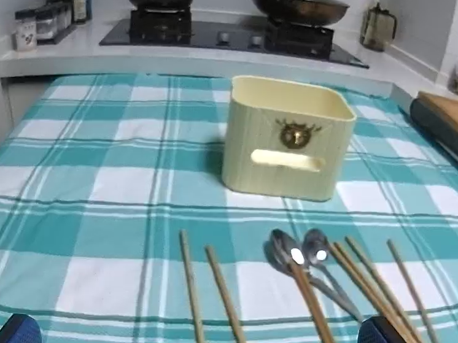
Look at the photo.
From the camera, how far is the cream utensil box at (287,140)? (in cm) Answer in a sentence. In camera coordinates, the cream utensil box at (287,140) has a depth of 45.3 centimeters.
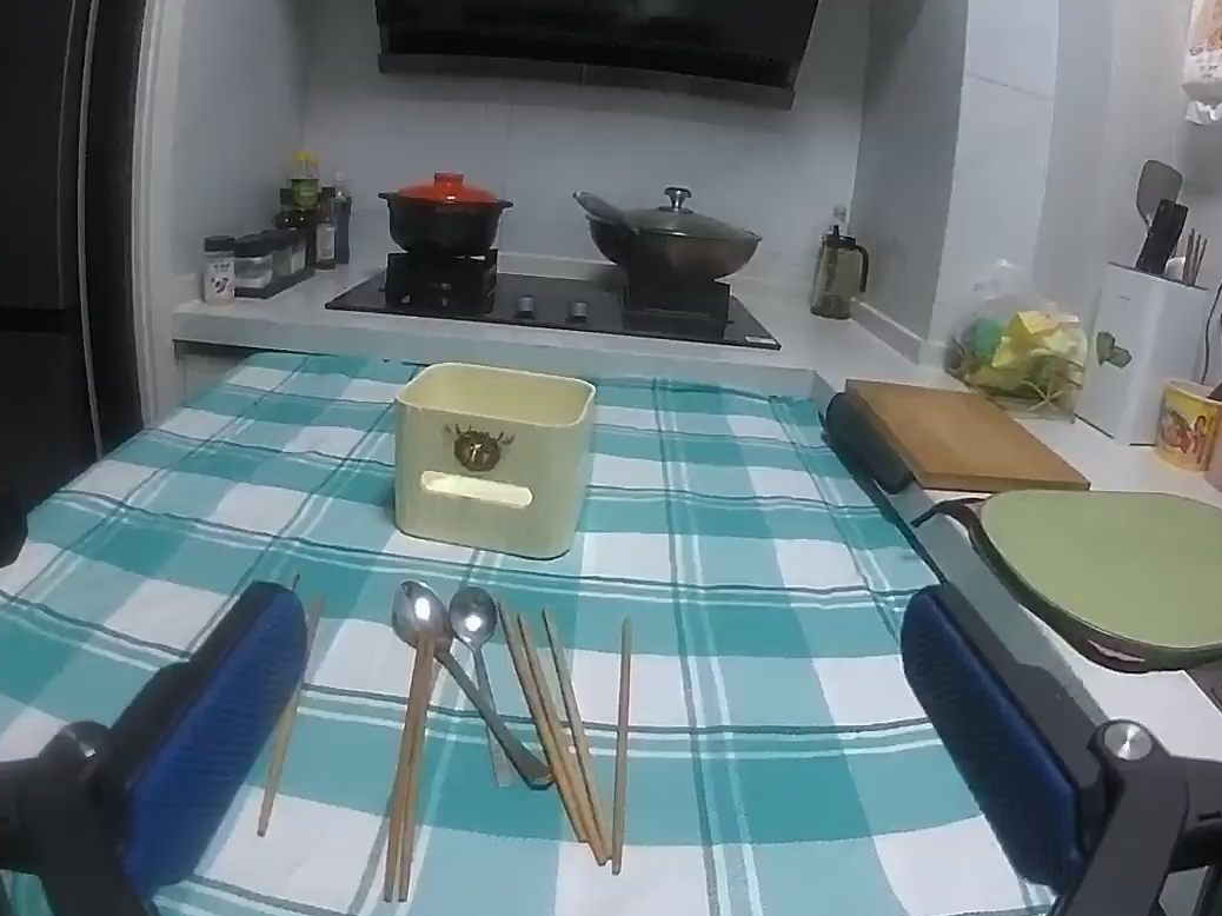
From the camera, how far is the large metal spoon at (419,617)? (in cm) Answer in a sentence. In camera coordinates, the large metal spoon at (419,617) has a depth of 48.0 centimeters.
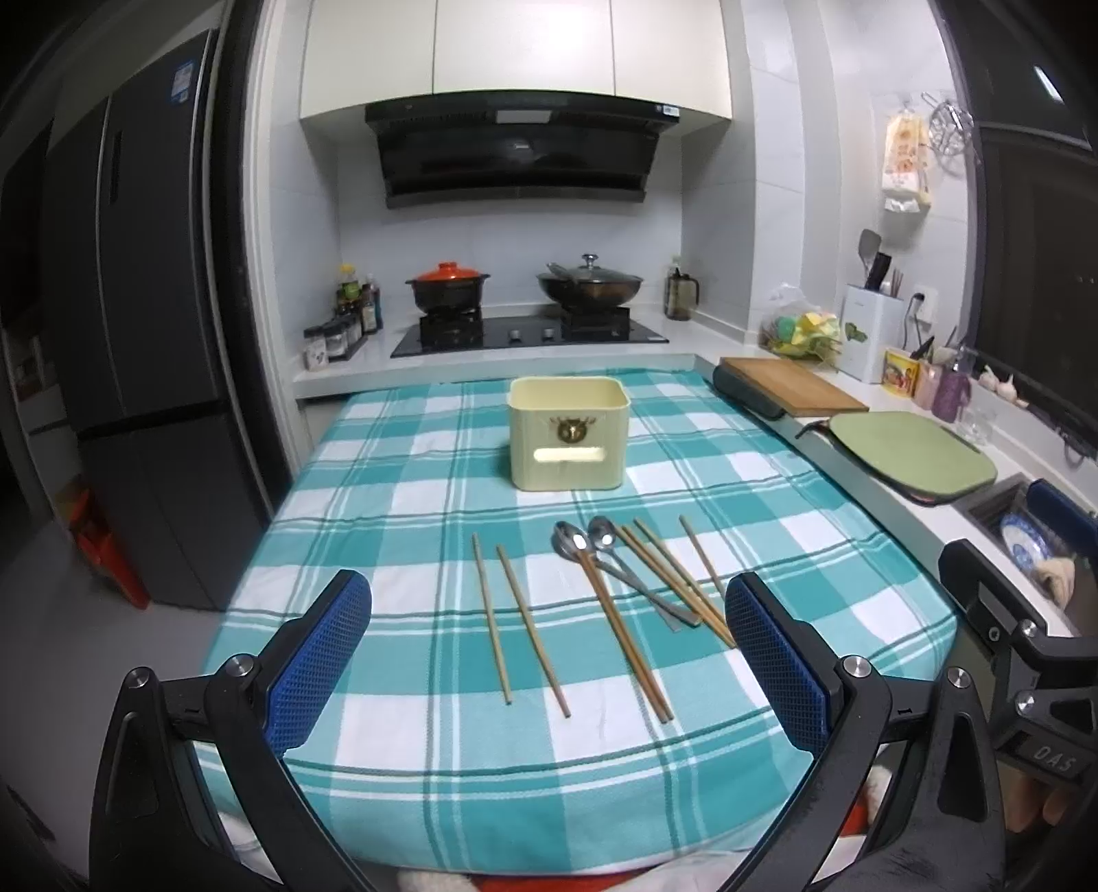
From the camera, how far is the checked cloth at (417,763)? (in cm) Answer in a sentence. In camera coordinates, the checked cloth at (417,763) has a depth of 25.0 centimeters.
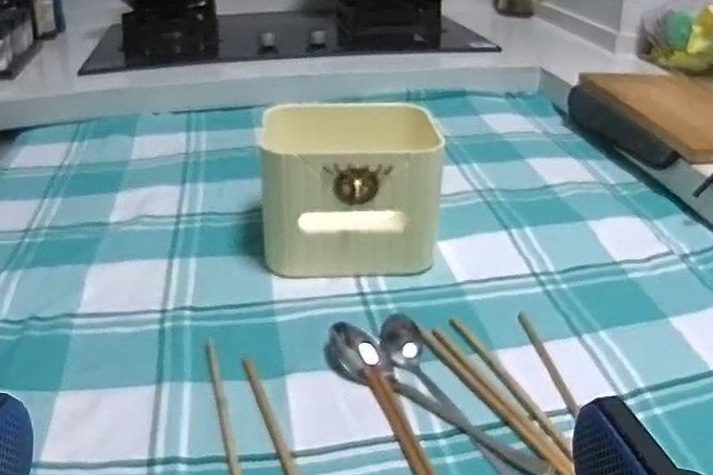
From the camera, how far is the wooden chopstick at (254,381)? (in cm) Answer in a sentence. In camera coordinates, the wooden chopstick at (254,381) has a depth of 47.2 centimeters.
